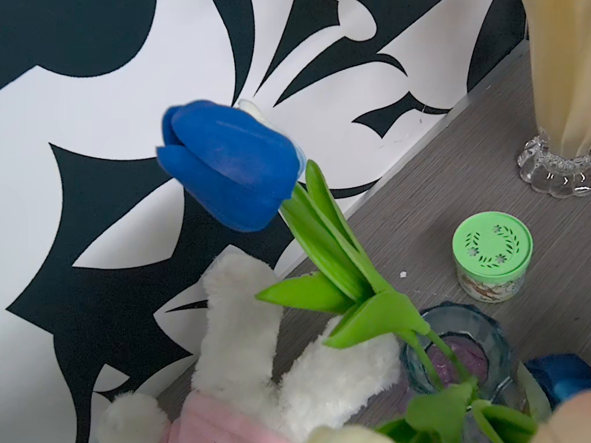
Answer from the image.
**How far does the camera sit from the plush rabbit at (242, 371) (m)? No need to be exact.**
0.31 m

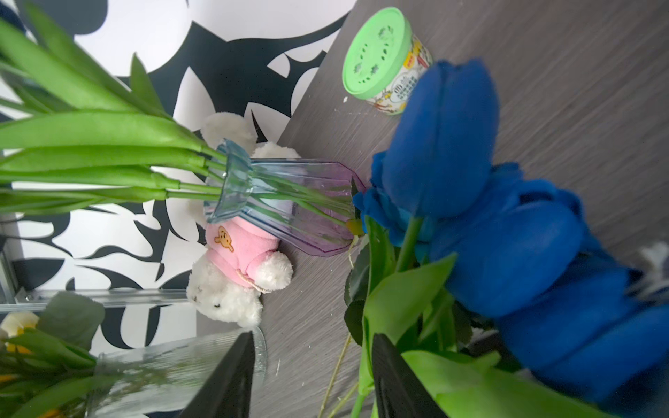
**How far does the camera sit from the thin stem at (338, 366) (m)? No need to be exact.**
0.24 m

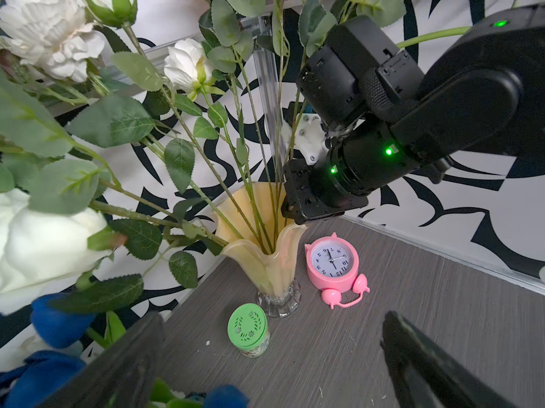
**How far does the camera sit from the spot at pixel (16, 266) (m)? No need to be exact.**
0.12 m

